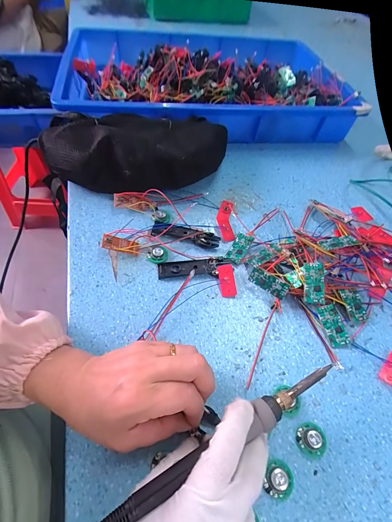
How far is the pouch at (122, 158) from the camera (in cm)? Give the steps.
Opposite edges: (40, 148), (226, 148)
Real size ~ 28.1 cm
Size in pixels = 226 - 40 = 186 px
Focal length ~ 270 px
Depth = focal length * real size / size in pixels = 270 * 28.1 / 186 = 40.8 cm
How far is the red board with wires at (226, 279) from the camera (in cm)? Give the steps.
Opposite edges: (224, 264), (229, 298)
Real size ~ 4.1 cm
Size in pixels = sqrt((229 - 224)**2 + (298 - 264)**2) = 34 px
Depth = focal length * real size / size in pixels = 270 * 4.1 / 34 = 32.6 cm
